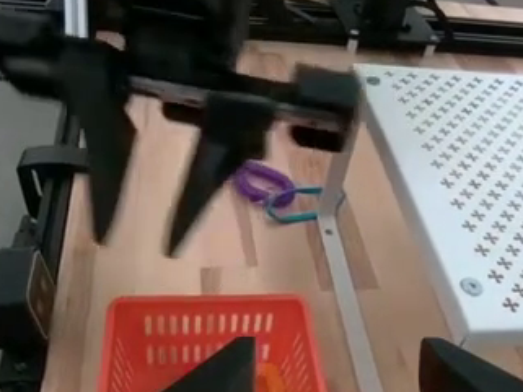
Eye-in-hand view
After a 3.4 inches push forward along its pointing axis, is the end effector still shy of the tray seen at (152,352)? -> Yes.
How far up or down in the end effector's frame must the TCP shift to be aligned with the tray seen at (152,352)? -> The TCP, moving up or down in the end effector's frame to center on the tray seen at (152,352), needs to go 4.1 inches down.
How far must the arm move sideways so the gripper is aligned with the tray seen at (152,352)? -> Relative to the jaws, the side-to-side position of the tray seen at (152,352) is 3.6 inches left.
